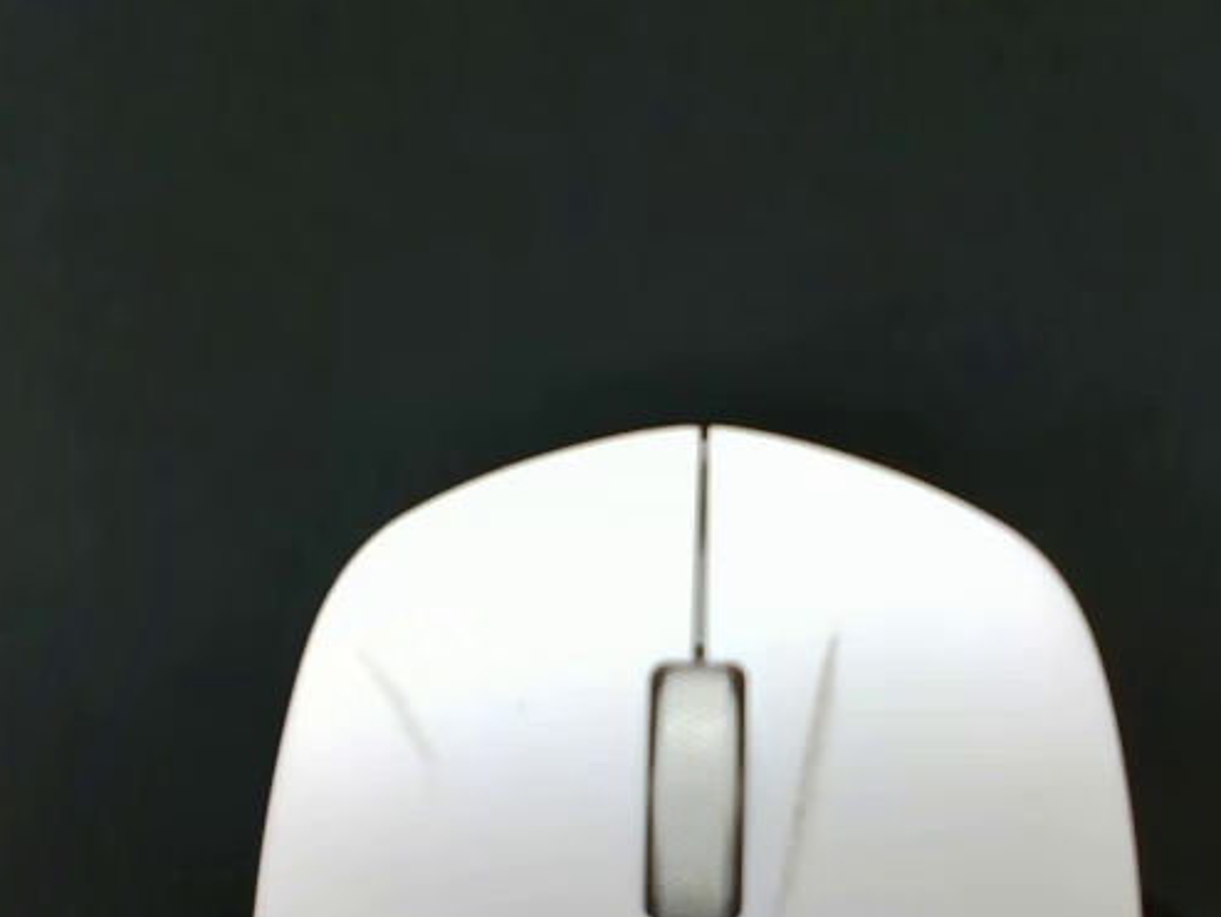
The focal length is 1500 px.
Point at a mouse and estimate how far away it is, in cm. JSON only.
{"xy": [700, 826], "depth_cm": 9.3}
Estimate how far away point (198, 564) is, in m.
0.11
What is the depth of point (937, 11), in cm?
10.2
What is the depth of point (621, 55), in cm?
10.0
